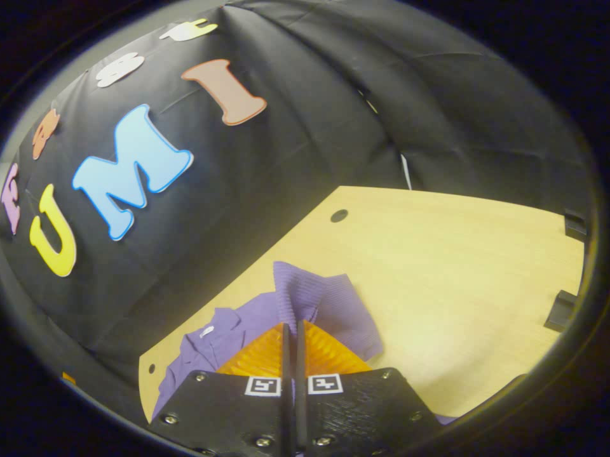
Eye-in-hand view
- distant one of the spot at (297, 373), the spot at (384, 254): spot at (384, 254)
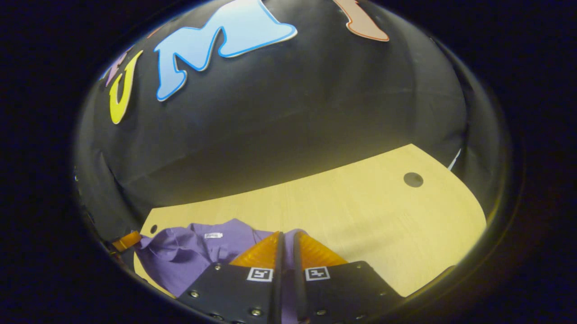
- distant one of the spot at (265, 116), the spot at (212, 182): spot at (212, 182)
